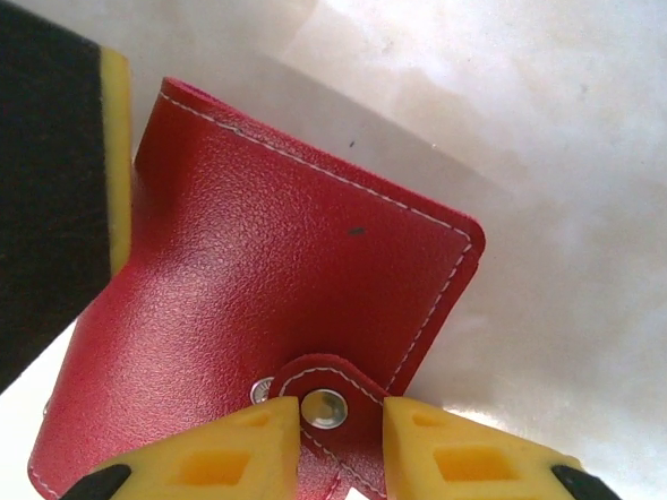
Input: Tell me the distance from the camera to the card holder @ column 282, row 269. Use a full sentence.
Output: The scene depth at the card holder @ column 282, row 269 is 9.2 cm.
Input: What is the depth value of the point at column 105, row 253? Use a full sentence.
Output: Along the camera's viewing axis, the point at column 105, row 253 is 7.3 cm out.
Input: Answer this for the image: the point at column 462, row 62 closer to the camera than the point at column 39, row 341? (Y/N)
Output: N
Input: does the camera sit more than 7 cm from the point at column 558, row 315
(Y/N)
Output: Y
Input: I want to know how far the point at column 536, row 393 is from the camera. Use a full sentence.
Output: The distance between the lens and the point at column 536, row 393 is 10.2 cm.
Input: Estimate depth: the point at column 278, row 92. Use a full sentence.
Output: The camera sees the point at column 278, row 92 at a depth of 9.9 cm.
